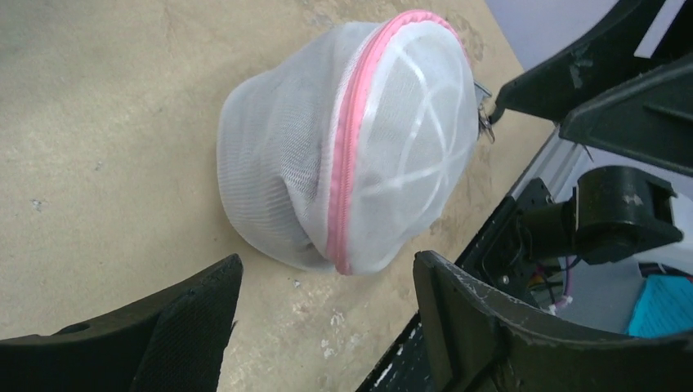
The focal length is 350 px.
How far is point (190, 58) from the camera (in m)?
0.27
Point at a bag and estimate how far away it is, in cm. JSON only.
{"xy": [350, 126], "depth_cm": 14.5}
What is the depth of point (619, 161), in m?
0.59
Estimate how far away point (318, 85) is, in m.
0.16
